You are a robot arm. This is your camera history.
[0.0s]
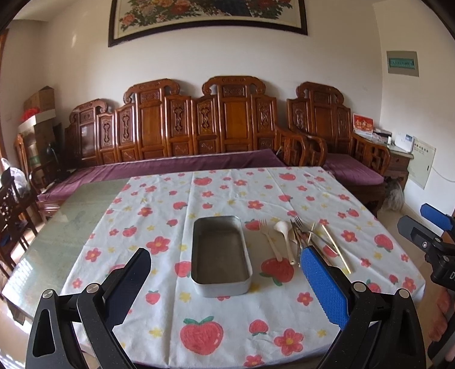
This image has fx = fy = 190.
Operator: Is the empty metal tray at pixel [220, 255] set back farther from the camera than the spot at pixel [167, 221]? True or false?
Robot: false
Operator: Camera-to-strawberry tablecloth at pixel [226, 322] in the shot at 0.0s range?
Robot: Looks like 0.9 ft.
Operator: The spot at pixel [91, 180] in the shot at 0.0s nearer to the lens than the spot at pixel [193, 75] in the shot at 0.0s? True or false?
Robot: true
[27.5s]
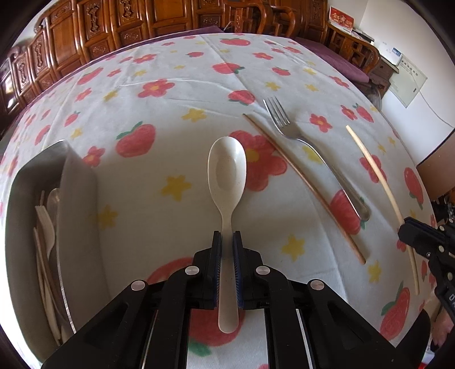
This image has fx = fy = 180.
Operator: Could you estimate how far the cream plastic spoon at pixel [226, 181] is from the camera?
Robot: 0.5 ft or so.
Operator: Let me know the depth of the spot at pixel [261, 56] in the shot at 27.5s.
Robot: That's 0.9 ft.
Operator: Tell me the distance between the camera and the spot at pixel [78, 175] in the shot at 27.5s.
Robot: Around 0.4 ft.
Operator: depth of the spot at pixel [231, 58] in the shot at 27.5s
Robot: About 0.9 ft.
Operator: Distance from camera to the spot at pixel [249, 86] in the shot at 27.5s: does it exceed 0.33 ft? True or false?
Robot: true
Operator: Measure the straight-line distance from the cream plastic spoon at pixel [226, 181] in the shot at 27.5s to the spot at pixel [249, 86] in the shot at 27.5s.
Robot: About 0.6 ft apart.
